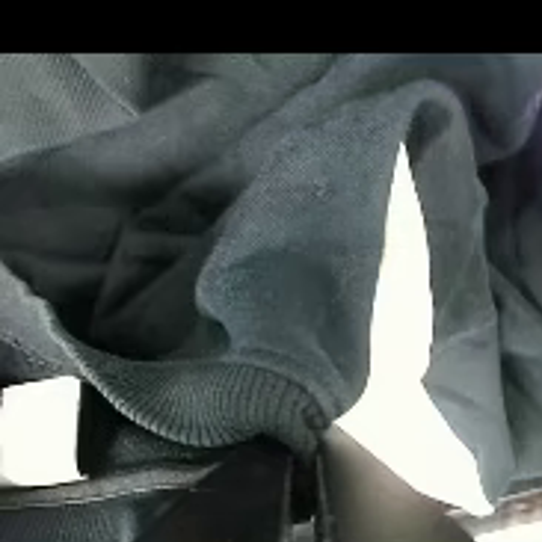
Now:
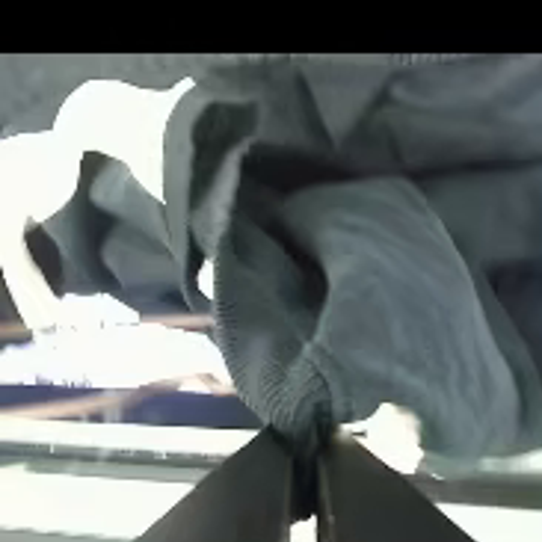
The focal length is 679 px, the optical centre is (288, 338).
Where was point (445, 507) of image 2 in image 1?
[530, 517]
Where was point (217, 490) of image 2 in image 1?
on the gripper
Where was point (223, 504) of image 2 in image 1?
on the gripper
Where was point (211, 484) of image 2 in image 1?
on the gripper
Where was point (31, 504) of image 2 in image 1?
out of view
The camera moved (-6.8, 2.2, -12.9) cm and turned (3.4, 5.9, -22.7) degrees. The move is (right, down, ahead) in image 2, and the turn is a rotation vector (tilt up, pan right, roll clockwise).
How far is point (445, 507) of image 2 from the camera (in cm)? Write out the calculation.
Match in image 1: (530, 517)
Lens distortion: small
Without the rotation = (530, 517) rotated by (-3.4, -5.9, 22.7) degrees = (366, 621)
Parallax in y = 621 - 507 = 114 px
Pixels from centre = 621 - 338 = 283 px
Depth = (focal length × move down - pixels from centre × move ahead) / parallax = (679 × 2.2 - 283 × (-12.9)) / 114 = (1493.8 - (-3650.7)) / 114 = 5144.5 / 114 = 45.1 cm
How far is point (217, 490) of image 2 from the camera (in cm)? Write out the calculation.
Match in image 1: it moves with the camera, so can't triangulate
Estimated depth ≈ 14.0 cm
